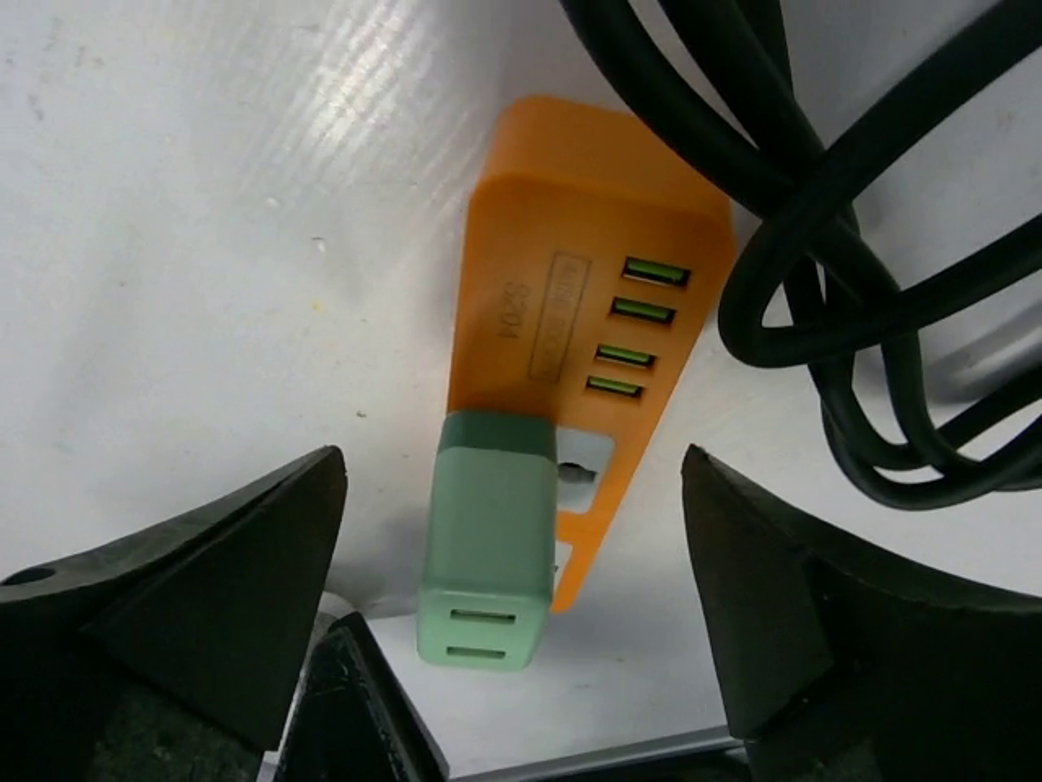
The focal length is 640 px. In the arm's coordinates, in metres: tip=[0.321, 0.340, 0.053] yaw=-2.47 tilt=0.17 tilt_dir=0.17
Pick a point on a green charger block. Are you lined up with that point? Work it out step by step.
Green charger block: at (485, 590)
Spot straight below the gripper: (511, 467)
Error right in the image ≈ 0.001 m
Error up in the image ≈ 0.001 m
Image right, in the arm's axes = (cos(yaw), sin(yaw)) = (cos(-2.47), sin(-2.47)) = (-0.783, -0.622)
Image up, in the arm's axes = (-sin(yaw), cos(yaw)) = (0.622, -0.783)
Move = error right · image right + error up · image up = 0.001 · (-0.783, -0.622) + 0.001 · (0.622, -0.783) = (0.000, -0.001) m
Goal = tip + move = (0.321, 0.340) + (0.000, -0.001) = (0.321, 0.339) m
Length of the move = √(0.000² + (-0.001)²) = 0.001 m
Lined up (within 0.02 m)? 0.001 < 0.02, so yes
